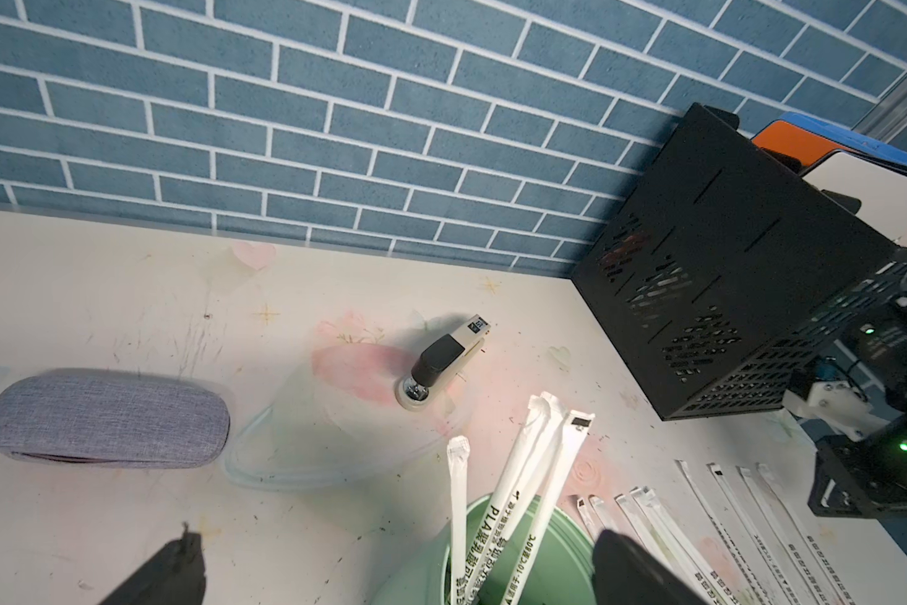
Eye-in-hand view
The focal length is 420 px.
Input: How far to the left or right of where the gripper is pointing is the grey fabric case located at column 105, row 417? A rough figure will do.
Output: left by 22 cm
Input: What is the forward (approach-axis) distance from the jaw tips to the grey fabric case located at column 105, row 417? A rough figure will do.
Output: about 18 cm
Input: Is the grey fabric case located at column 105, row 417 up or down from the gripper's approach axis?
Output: down
